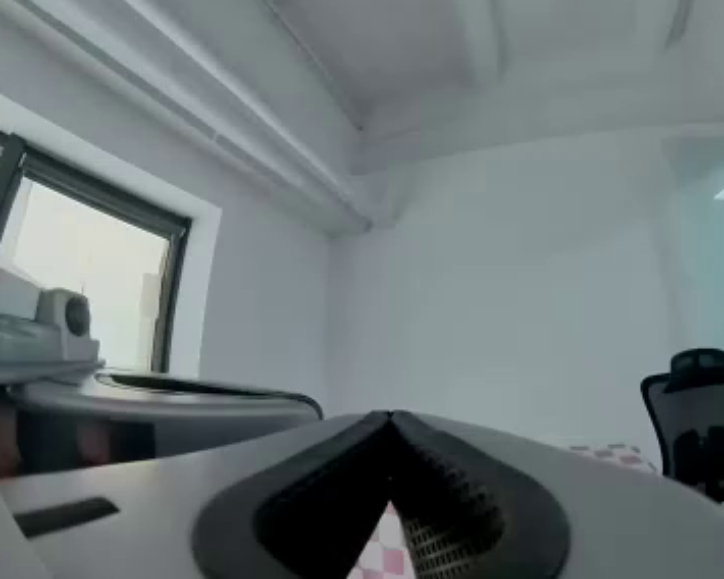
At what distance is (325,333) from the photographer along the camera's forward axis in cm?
225.4

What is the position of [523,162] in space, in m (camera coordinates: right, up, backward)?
(1.080, 0.848, -1.791)

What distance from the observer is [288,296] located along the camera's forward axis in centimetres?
192.9

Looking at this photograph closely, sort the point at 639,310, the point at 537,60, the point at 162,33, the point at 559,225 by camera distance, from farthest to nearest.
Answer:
the point at 537,60 → the point at 559,225 → the point at 639,310 → the point at 162,33

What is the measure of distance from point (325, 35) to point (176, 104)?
1.564 meters

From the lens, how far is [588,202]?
1550 millimetres

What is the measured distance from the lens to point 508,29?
1.753 m

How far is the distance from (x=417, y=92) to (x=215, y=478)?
9.961 ft

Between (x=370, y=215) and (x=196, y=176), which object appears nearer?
(x=196, y=176)

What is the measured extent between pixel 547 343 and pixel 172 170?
6.970 feet

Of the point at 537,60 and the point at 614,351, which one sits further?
the point at 537,60

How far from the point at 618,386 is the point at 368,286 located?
1682 millimetres

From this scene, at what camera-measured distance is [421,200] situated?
2.103 m

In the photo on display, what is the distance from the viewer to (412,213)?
83.35 inches

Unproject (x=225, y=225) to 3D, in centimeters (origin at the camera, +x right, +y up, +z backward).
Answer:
(-70.3, 31.8, -149.8)

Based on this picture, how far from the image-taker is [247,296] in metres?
1.624

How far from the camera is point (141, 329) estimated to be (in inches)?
54.70

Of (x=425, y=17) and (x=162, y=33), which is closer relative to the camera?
(x=162, y=33)

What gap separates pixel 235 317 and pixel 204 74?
3.654 feet

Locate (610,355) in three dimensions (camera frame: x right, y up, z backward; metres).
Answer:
(1.352, -0.398, -1.384)

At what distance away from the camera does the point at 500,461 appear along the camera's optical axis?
0.066 metres

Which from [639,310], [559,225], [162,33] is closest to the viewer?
[162,33]

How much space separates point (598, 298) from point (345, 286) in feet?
5.458
